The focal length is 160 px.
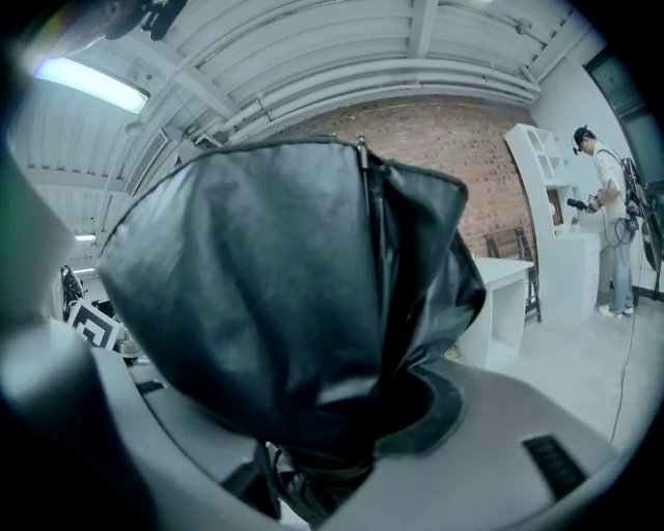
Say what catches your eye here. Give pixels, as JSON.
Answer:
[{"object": "folded black umbrella", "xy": [292, 302]}]

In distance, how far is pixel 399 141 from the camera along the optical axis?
116.3cm

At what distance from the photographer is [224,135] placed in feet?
3.80

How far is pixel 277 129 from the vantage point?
4.362ft

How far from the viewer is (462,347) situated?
1.01 meters

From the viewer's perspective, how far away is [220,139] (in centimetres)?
116.9

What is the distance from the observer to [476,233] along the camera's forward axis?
1.12 metres
